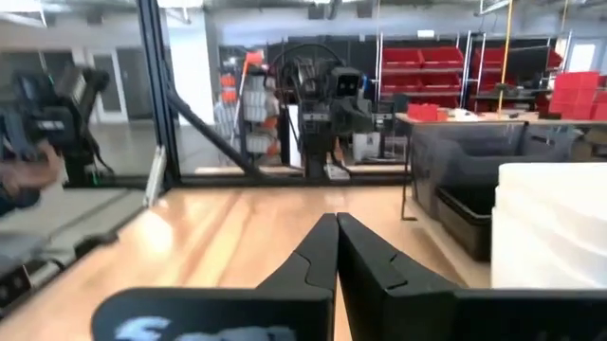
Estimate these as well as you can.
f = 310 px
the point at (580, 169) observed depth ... 9.6 inches
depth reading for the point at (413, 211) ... 19.4 inches
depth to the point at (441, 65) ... 132.1 inches
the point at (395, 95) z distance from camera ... 124.2 inches
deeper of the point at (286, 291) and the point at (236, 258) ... the point at (236, 258)
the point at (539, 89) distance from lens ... 117.5 inches
